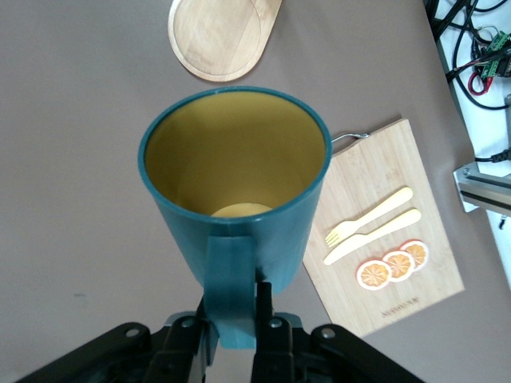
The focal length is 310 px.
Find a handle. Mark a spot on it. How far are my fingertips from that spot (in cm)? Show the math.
Where the fingertips would meet: pixel (238, 311), depth: about 16.4 cm
Handle: pixel (402, 195), depth: about 49.4 cm
Ahead = object depth - fingertip depth = 49.4 - 16.4 = 33.0 cm
Right of the fingertips: about 24.1 cm
Down from the fingertips: about -6.1 cm
Distance = sqrt(ahead^2 + right^2 + down^2) = sqrt(33.0^2 + 24.1^2 + (-6.1)^2) = 41.3 cm
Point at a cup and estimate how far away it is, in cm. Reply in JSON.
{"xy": [235, 157], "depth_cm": 17.7}
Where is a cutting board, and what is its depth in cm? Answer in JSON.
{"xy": [380, 163], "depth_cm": 48.5}
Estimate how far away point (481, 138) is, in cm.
51.4
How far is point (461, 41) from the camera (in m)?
0.47
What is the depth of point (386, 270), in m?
0.53
